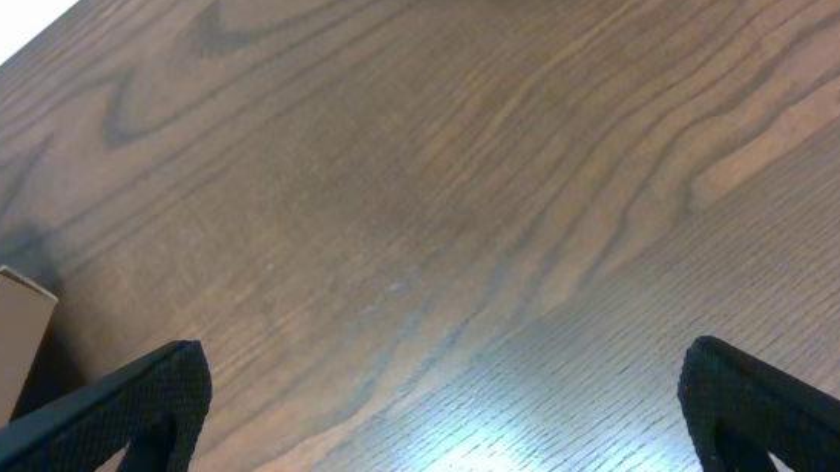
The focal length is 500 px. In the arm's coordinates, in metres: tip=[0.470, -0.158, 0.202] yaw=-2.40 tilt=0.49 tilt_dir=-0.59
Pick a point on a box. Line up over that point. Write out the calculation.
Box: at (5, 305)
Where the gripper would land: (486, 269)
Error right in the picture ≈ -0.294 m
Error up in the picture ≈ -0.025 m
Picture right, in the arm's axes = (cos(yaw), sin(yaw)) = (cos(-2.40), sin(-2.40)) = (-0.737, -0.675)
Picture up, in the arm's axes = (-sin(yaw), cos(yaw)) = (0.675, -0.737)
Move = error right × picture right + error up × picture up = -0.294 × (-0.737, -0.675) + (-0.025) × (0.675, -0.737) = (0.200, 0.217) m
Target = tip + move = (0.470, -0.158) + (0.200, 0.217) = (0.670, 0.059) m
Distance to move = √(0.200² + 0.217²) = 0.295 m
Lined up before moving (within 0.02 m)? 0.295 ≥ 0.02, so no
